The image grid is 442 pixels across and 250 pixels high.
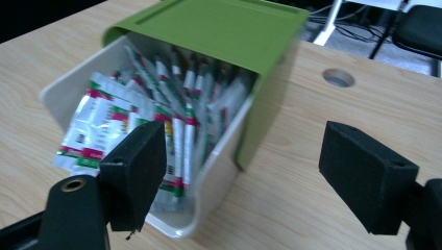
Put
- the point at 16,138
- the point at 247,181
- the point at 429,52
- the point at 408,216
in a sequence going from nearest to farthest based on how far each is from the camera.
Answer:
the point at 408,216, the point at 247,181, the point at 16,138, the point at 429,52

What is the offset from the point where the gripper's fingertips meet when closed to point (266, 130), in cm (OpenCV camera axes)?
(4.7, -0.2, 16.2)

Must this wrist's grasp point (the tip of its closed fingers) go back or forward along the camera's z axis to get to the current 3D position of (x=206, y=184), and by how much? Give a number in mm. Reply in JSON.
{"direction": "forward", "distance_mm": 33}

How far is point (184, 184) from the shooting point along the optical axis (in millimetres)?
163

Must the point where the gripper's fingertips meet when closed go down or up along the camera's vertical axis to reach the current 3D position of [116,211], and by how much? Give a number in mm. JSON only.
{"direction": "down", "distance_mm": 18}

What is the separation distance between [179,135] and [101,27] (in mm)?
405

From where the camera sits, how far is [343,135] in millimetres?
85

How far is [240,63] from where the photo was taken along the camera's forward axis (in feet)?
0.519

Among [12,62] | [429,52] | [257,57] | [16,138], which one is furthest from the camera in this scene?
[429,52]

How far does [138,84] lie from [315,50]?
330 mm

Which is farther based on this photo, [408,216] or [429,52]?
[429,52]

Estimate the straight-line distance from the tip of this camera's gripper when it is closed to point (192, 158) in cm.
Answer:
6.6

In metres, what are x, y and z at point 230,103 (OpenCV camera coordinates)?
(0.008, -0.016, 0.169)

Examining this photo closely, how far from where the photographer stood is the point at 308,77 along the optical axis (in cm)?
35.7

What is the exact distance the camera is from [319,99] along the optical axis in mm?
325

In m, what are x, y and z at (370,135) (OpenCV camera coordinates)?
(0.189, 0.012, 0.283)

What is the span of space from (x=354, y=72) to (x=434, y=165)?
0.581 feet

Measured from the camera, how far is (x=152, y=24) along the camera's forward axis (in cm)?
19.7

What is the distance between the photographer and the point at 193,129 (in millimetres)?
176

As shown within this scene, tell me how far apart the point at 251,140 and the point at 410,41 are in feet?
3.126

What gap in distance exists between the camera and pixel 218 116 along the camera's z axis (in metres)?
0.170

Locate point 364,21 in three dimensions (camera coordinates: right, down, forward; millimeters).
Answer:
(1161, -840, 1805)

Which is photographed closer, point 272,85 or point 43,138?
point 272,85

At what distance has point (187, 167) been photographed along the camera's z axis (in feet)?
0.539

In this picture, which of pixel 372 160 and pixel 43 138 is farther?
pixel 43 138

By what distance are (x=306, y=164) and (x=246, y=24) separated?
0.528 feet

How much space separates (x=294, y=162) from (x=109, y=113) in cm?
19.5
